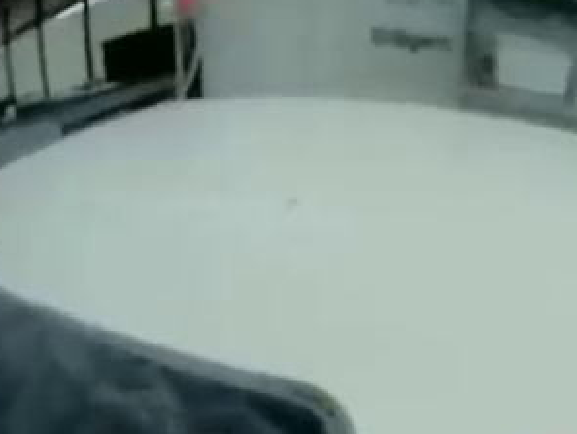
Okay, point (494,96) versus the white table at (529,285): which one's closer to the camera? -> The white table at (529,285) is the nearer one.
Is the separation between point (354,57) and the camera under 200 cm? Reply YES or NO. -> NO.
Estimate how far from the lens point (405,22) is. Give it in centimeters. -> Maybe 220.1 cm.
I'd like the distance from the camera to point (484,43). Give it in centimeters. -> Maybe 199.2 cm.
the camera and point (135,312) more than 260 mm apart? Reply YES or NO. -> NO.
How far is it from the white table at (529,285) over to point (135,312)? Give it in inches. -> I'd say 8.6 in.
